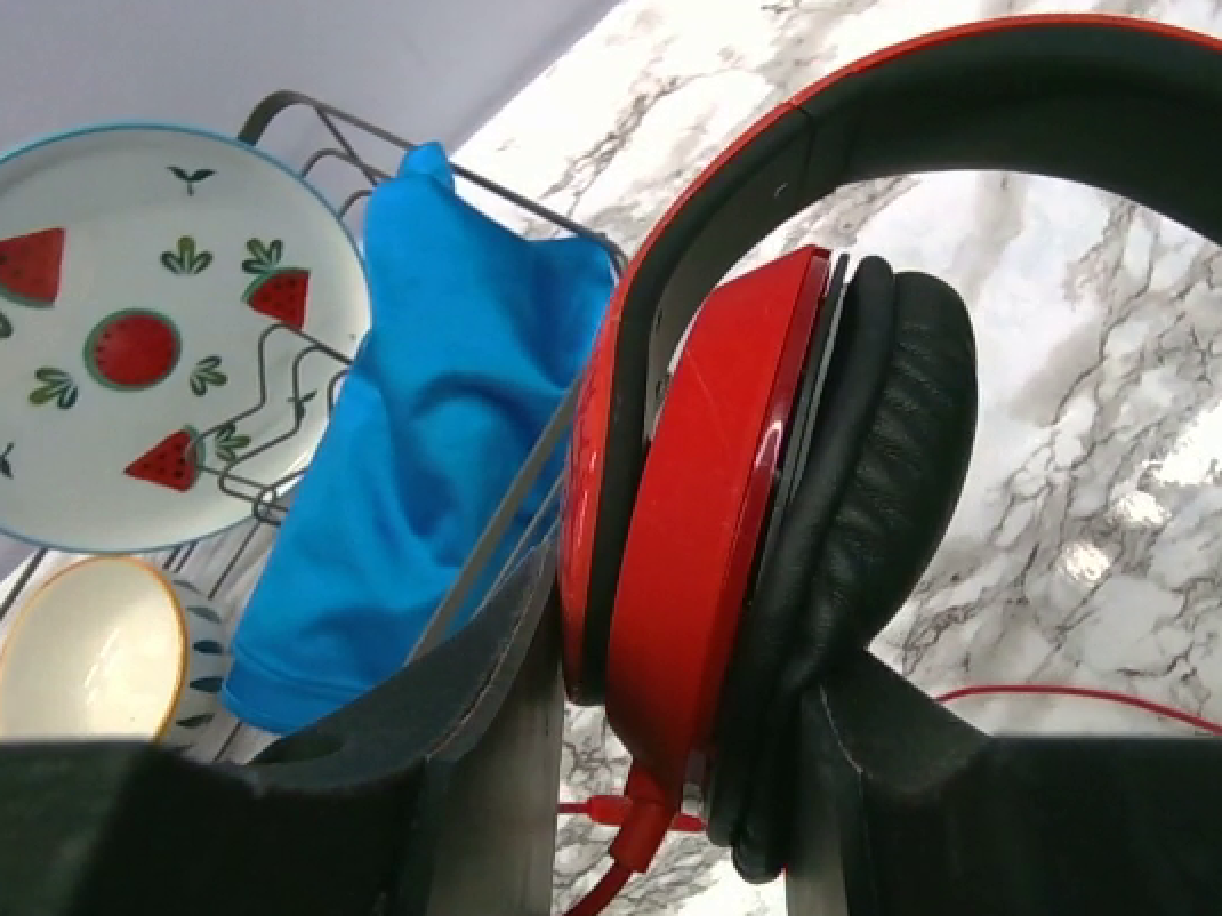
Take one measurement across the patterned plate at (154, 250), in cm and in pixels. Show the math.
Real size ≈ 20.1 cm
Edges: (179, 129), (179, 542)
Size in pixels = 542 − 129 = 413 px
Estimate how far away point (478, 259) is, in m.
0.35
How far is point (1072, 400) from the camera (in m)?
0.39
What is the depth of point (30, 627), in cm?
43.8
